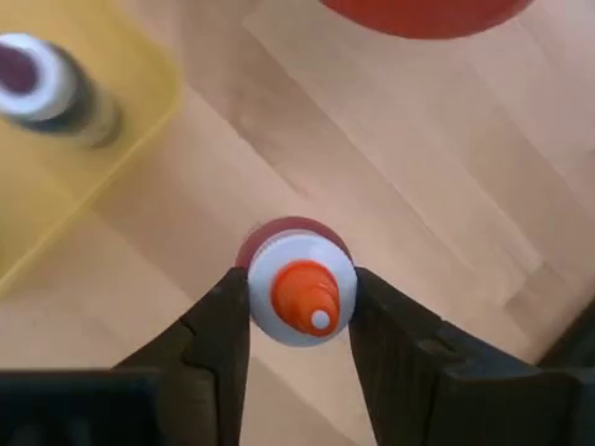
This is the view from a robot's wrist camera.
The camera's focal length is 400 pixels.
Between the point at <513, 181> and the point at <293, 99>, how far is it, in centimetres?
Answer:
approximately 16 cm
Need depth of the point at <513, 181> from the camera. (in centimetres)
Answer:
approximately 29 cm
How far is the point at <304, 202> to the point at <79, 89>, in centimetres?
Answer:
approximately 14 cm
